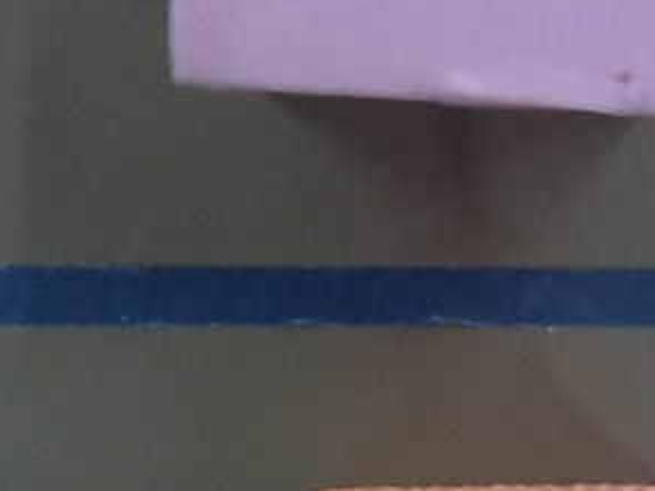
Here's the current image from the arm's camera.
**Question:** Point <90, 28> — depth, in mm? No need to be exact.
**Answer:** about 166 mm

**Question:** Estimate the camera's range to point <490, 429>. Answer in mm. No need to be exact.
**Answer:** about 170 mm

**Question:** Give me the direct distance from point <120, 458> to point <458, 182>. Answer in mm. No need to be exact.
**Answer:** about 71 mm

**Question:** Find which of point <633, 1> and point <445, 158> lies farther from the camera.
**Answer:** point <445, 158>

